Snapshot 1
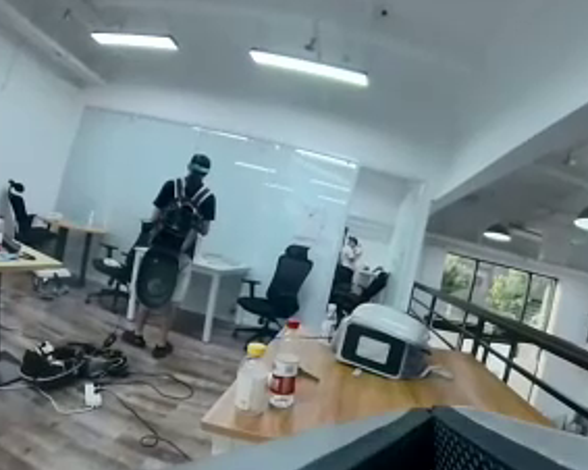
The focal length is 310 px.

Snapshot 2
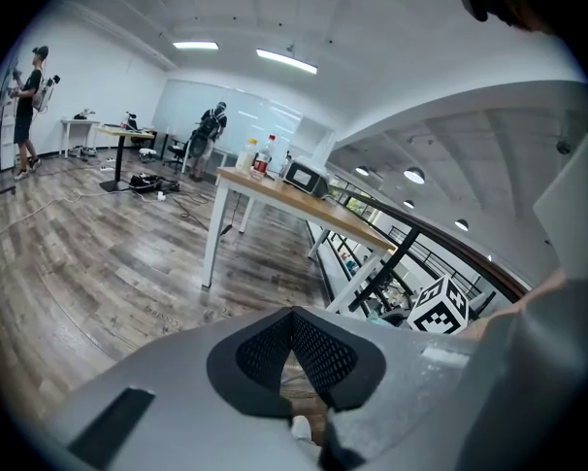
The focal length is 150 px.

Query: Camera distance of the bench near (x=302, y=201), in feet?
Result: 2.2 ft
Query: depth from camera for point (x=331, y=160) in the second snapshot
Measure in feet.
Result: 19.7 ft
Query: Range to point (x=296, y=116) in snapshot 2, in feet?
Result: 10.6 ft
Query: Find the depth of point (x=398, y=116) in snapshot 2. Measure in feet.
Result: 4.3 ft
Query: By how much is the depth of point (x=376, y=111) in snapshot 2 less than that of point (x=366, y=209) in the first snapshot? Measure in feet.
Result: 14.4 ft
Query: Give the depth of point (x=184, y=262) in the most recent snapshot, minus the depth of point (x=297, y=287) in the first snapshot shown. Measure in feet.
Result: -9.0 ft
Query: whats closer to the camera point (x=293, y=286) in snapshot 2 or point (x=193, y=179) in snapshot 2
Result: point (x=293, y=286) in snapshot 2
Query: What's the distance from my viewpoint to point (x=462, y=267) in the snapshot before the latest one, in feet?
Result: 20.1 ft
